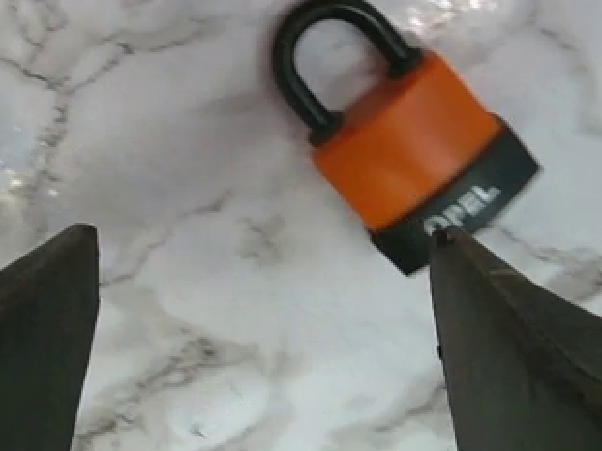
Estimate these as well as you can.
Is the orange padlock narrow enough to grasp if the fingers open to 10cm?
yes

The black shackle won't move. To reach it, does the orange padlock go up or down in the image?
up

